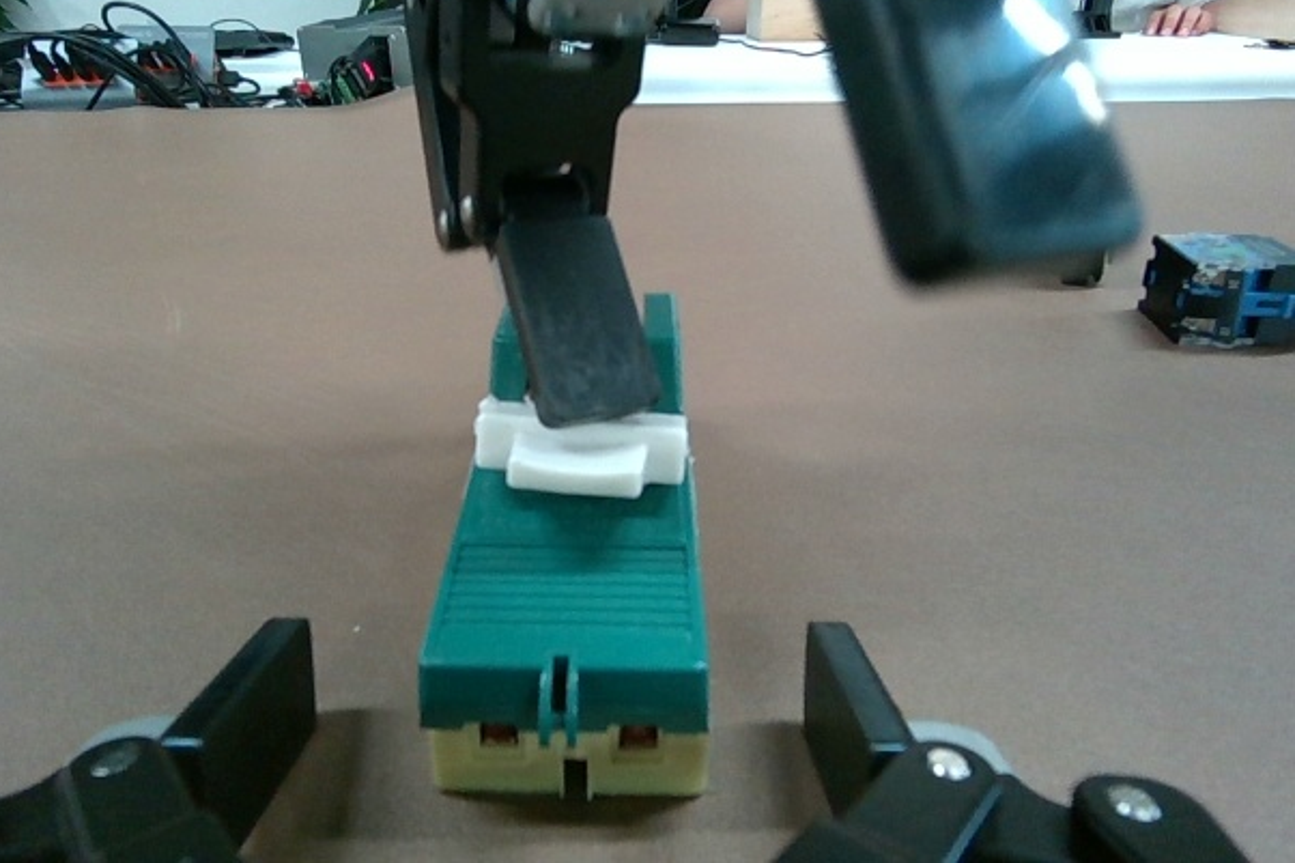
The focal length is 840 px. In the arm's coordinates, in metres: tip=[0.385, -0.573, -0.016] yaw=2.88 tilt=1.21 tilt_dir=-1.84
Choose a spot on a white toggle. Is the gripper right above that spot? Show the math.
White toggle: at (579, 450)
Going straight down, the gripper lands at: (561, 671)
Error right in the picture ~ 0.004 m
Error up in the picture ~ 0.012 m
Picture right, in the arm's axes = (cos(yaw), sin(yaw)) = (cos(2.88), sin(2.88)) = (-0.966, 0.259)
Picture up, in the arm's axes = (-sin(yaw), cos(yaw)) = (-0.259, -0.966)
Move = error right * picture right + error up * picture up = 0.004 * (-0.966, 0.259) + 0.012 * (-0.259, -0.966) = (-0.007, -0.011) m
New position = tip + move = (0.385, -0.573) + (-0.007, -0.011) = (0.378, -0.584) m
Distance to move = sqrt((-0.007)**2 + (-0.011)**2) = 0.013 m
Lined up (within 0.02 m)? 0.013 < 0.02, so yes
